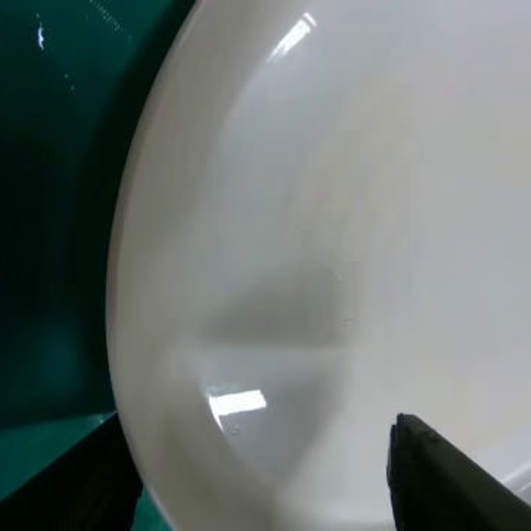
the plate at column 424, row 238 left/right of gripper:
right
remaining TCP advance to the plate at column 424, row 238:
3.6 cm
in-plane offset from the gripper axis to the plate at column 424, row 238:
3.8 cm to the right / 2.8 cm up
